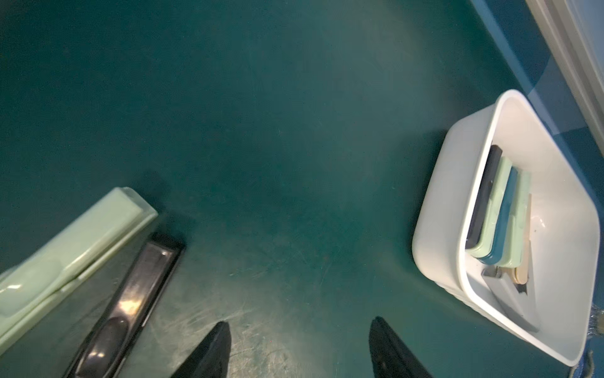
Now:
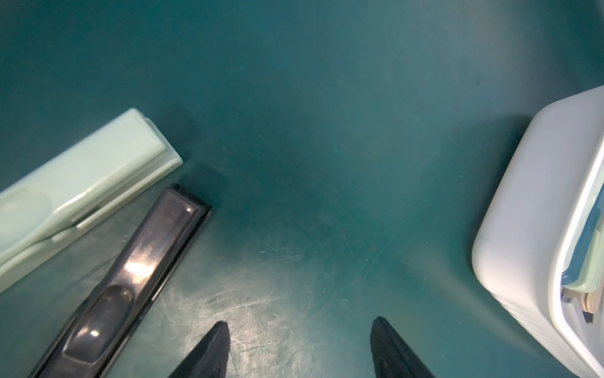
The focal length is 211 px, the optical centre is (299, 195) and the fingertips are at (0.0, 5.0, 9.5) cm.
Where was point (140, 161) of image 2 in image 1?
[125, 223]
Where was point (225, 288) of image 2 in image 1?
[202, 309]
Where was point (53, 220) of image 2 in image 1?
[63, 276]
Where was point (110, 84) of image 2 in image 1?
[96, 164]
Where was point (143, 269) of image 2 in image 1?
[134, 303]
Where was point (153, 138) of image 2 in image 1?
[133, 205]
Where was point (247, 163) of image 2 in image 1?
[211, 206]
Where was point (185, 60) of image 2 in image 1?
[153, 136]
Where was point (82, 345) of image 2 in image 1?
[91, 366]
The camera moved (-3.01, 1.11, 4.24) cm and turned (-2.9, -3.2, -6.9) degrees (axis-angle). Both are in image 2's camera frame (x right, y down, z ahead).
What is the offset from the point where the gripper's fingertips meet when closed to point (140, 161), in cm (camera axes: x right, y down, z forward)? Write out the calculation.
Same point in image 1: (125, 223)
Lens distortion: small, but non-square pixels can throw off triangulation
Depth by eye ≈ 9.6 cm
Right of the camera = (x − centre x) × depth / focal length = (140 − 299) × 9.6 / 211 = -7.2 cm
Down from the camera = (y − centre y) × depth / focal length = (161 − 195) × 9.6 / 211 = -1.5 cm
Offset = (right, down, depth) − fingertips = (-7.2, -1.5, 9.6) − (0.0, 5.0, 9.5) = (-7.2, -6.5, 0.1) cm
Between the fingers? no
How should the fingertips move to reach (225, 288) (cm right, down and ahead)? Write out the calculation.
Same point in image 1: (202, 309)
Lens distortion: small, but non-square pixels can throw off triangulation
Depth by eye ≈ 14.3 cm
Right of the camera ≈ -5.0 cm
Down from the camera ≈ 5.9 cm
Offset = (right, down, depth) − fingertips = (-5.0, 5.9, 14.3) − (0.0, 5.0, 9.5) = (-5.0, 0.9, 4.8) cm
Between the fingers? no
